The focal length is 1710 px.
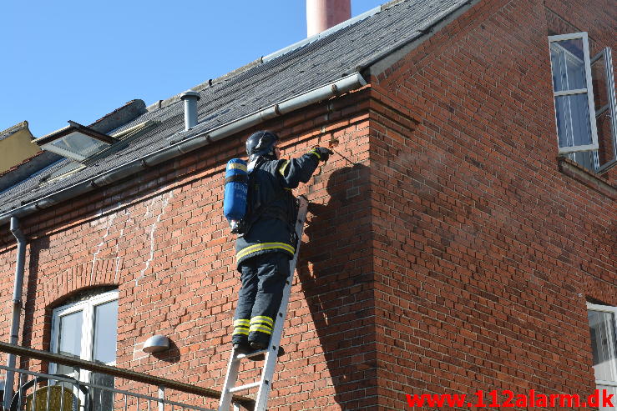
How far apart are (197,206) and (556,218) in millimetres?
3745

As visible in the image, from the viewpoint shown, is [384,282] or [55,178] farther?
[55,178]

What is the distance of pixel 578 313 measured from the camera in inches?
668

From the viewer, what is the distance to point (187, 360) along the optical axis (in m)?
15.4

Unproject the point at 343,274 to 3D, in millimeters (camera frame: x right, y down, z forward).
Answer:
(286, 566, 13938)

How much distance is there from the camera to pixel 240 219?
1369 cm

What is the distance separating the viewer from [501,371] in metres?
15.0

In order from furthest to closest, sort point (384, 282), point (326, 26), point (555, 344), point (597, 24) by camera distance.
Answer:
point (326, 26) > point (597, 24) > point (555, 344) > point (384, 282)

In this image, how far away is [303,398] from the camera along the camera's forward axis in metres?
13.7

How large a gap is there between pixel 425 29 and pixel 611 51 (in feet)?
17.5

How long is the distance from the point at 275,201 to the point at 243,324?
1186 mm

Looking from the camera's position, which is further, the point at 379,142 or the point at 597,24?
the point at 597,24

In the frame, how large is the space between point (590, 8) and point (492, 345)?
754cm

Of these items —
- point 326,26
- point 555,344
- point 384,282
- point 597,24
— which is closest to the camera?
point 384,282

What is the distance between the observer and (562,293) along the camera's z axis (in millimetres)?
16785

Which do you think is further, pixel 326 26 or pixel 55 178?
pixel 326 26

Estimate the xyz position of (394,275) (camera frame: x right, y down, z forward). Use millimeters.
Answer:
(705, 575, 13990)

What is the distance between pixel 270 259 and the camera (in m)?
13.5

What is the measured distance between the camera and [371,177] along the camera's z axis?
561 inches

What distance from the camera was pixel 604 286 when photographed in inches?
700

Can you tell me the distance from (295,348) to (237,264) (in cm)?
85

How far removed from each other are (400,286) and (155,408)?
2.70 metres

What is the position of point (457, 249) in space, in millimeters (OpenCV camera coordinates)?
(1331, 394, 15207)
